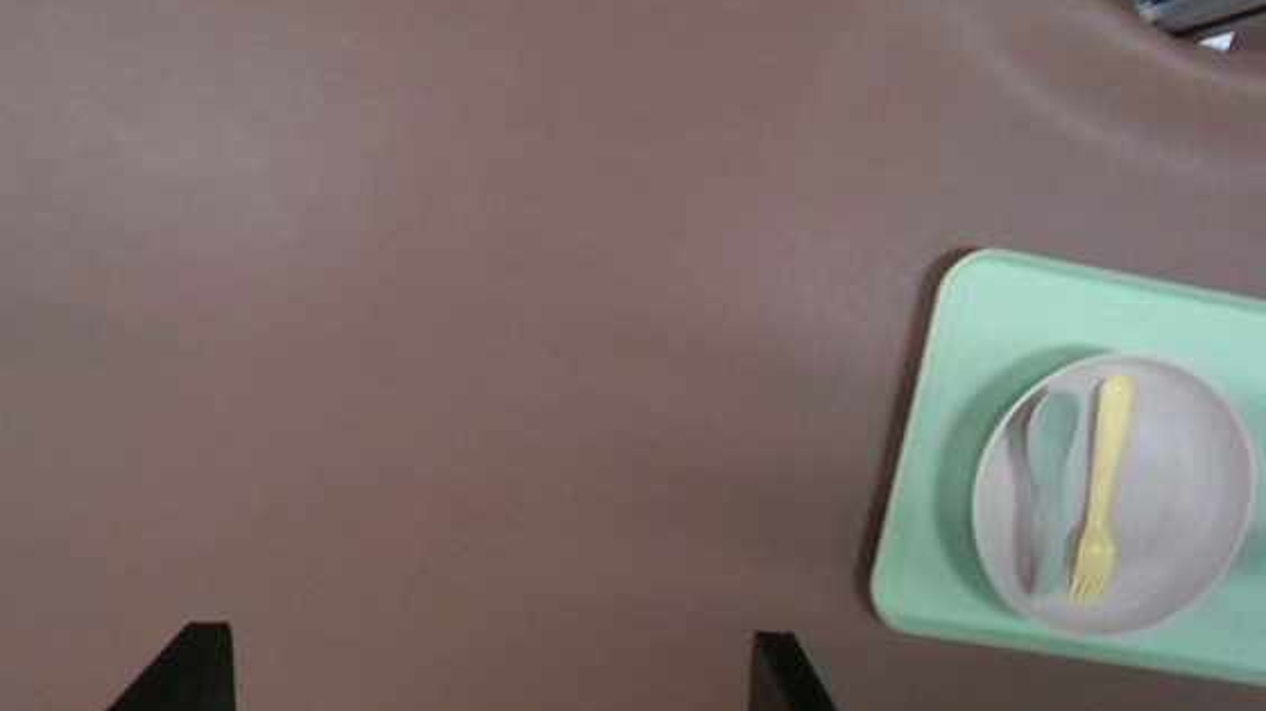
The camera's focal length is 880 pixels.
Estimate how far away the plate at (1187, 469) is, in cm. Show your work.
Actual span ~ 19.3 cm
Opposite edges: (1113, 354), (1113, 635)
Span in pixels = 635 - 354 = 281 px
Depth = focal length * actual span / span in pixels = 880 * 19.3 / 281 = 60.4 cm
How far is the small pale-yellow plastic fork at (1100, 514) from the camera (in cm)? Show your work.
Actual span ~ 15.7 cm
Opposite edges: (1088, 600), (1120, 374)
Span in pixels = sqrt((1120 - 1088)**2 + (600 - 374)**2) = 228 px
Depth = focal length * actual span / span in pixels = 880 * 15.7 / 228 = 60.6 cm
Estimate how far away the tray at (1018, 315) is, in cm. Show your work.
Actual span ~ 27.0 cm
Opposite edges: (1064, 655), (1121, 275)
Span in pixels = sqrt((1121 - 1064)**2 + (655 - 275)**2) = 384 px
Depth = focal length * actual span / span in pixels = 880 * 27.0 / 384 = 61.9 cm
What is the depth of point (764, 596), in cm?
60.1
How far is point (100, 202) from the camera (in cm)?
54.4
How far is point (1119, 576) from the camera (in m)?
0.598
